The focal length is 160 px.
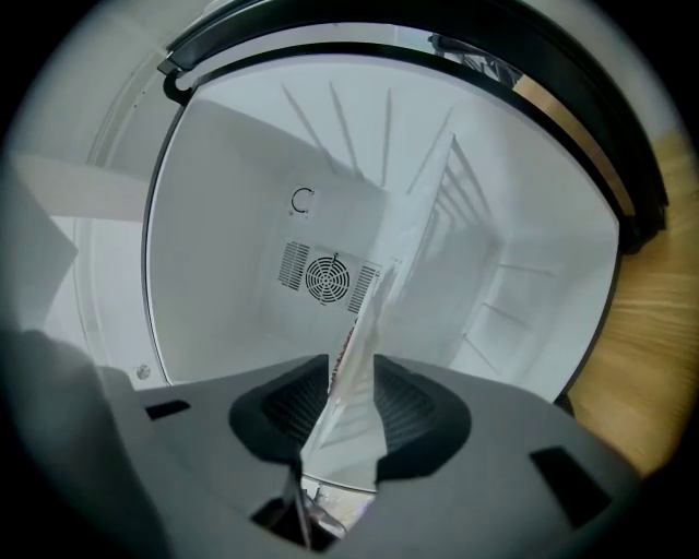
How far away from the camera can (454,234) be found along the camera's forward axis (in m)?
0.237

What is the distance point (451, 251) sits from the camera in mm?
244

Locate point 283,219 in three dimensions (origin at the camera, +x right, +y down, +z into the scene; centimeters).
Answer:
(-12.2, -10.6, 28.1)

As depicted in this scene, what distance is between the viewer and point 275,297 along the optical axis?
12.21 inches

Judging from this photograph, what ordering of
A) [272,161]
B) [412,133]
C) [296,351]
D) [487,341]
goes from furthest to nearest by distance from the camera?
[296,351]
[272,161]
[487,341]
[412,133]

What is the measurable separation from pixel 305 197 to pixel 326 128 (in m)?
0.154

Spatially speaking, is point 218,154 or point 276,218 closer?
point 218,154

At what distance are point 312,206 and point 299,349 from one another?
0.278 m

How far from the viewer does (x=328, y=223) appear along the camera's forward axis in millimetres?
270

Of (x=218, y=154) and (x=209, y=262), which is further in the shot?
(x=209, y=262)

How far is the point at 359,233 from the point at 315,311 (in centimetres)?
16.3

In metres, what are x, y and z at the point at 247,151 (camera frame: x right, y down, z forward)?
(-0.131, -0.162, 0.161)

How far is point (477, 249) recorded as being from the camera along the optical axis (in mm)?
233

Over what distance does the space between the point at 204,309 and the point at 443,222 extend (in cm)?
38.8

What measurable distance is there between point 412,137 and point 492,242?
0.227m

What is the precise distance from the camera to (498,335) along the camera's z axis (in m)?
0.164

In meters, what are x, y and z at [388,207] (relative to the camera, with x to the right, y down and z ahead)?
(0.061, -0.112, 0.249)

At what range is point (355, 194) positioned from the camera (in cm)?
25.3

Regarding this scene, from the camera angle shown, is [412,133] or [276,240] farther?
[276,240]

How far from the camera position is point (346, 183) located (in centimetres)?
24.9

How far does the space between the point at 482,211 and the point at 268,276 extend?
362 mm

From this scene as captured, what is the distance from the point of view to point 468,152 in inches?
3.59

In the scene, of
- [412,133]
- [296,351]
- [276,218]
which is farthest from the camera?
[296,351]
